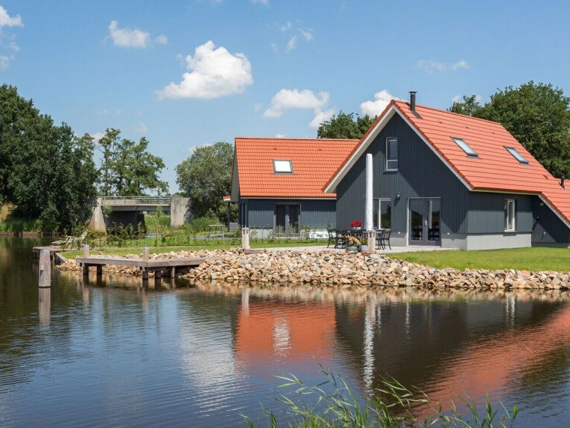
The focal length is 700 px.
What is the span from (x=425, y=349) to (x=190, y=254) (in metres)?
18.3

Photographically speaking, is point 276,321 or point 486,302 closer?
point 276,321

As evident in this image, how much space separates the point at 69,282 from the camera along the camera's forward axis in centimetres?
2833

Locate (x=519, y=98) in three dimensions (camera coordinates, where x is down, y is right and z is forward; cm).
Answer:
(-831, 1691, 5067)

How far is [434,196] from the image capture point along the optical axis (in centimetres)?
3150

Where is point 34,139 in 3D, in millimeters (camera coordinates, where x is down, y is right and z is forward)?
(-7319, -24565, 69651)

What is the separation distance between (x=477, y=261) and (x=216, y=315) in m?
11.7

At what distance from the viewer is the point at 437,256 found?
1084 inches

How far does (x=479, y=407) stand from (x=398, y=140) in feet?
77.4

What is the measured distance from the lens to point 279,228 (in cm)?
4163

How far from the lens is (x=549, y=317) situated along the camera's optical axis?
1869 centimetres

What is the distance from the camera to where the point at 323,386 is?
468 inches

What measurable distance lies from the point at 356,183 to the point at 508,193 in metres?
7.23

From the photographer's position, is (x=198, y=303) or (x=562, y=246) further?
(x=562, y=246)

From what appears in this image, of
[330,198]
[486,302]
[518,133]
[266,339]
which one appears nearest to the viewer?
[266,339]

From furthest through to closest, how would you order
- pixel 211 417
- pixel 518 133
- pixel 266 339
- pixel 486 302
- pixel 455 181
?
1. pixel 518 133
2. pixel 455 181
3. pixel 486 302
4. pixel 266 339
5. pixel 211 417

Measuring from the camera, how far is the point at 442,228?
3130cm

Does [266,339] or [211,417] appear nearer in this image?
[211,417]

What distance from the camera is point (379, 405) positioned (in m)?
9.87

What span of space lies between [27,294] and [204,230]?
78.1ft

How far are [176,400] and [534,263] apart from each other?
19055 mm

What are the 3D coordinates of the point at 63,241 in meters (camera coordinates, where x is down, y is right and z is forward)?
(1.55, -12.34, 39.43)

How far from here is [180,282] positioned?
28374 mm
